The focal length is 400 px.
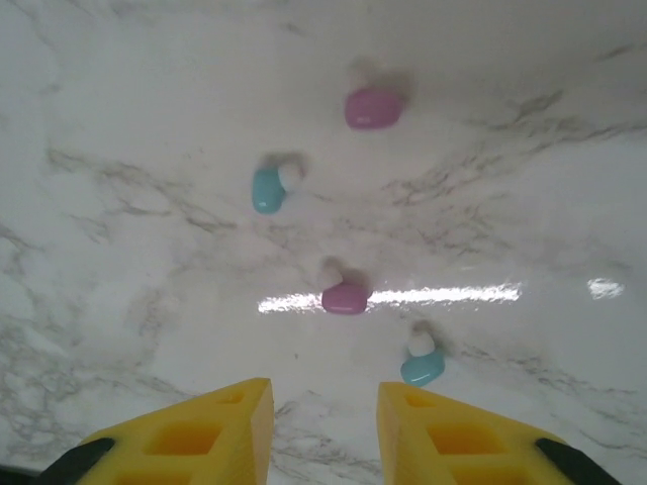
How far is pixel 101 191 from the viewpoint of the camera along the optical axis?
22.5cm

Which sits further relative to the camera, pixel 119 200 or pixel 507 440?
pixel 119 200

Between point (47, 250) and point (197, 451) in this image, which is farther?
point (47, 250)

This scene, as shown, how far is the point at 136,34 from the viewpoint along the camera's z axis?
0.18 metres

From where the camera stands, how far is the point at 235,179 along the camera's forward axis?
194 mm

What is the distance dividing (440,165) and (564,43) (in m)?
0.06

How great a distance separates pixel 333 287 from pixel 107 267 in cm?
14.9

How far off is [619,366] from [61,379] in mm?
358

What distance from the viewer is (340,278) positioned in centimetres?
19.2

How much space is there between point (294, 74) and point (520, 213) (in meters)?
0.11

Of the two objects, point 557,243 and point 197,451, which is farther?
point 557,243

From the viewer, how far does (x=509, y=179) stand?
15.4cm

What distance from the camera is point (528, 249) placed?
16.0 cm

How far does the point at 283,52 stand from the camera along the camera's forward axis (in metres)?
0.17

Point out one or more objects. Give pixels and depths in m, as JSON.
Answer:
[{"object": "teal earbud", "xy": [421, 364], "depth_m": 0.183}, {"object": "magenta earbud", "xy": [346, 296], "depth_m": 0.183}]

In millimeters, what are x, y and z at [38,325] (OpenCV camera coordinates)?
(-209, 59, 290)

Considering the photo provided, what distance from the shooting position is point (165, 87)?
0.19 metres

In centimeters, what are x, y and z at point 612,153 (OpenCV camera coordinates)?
(10.2, -3.3, 14.0)
